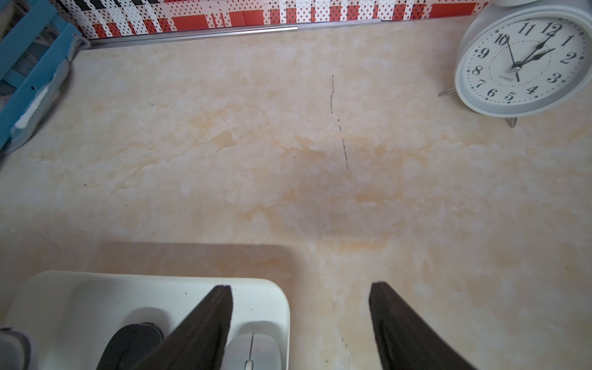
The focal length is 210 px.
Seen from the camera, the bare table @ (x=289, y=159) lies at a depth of 27.4 cm.
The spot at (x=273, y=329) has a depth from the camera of 20.6 cm.
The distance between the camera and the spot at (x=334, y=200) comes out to 24.9 cm.
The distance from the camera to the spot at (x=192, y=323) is 6.9 cm.
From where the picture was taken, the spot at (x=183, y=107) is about 32.2 cm away.
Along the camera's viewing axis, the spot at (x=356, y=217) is 23.9 cm out.
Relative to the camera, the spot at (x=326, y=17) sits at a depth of 38.4 cm.
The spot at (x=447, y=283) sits 20.8 cm from the camera.
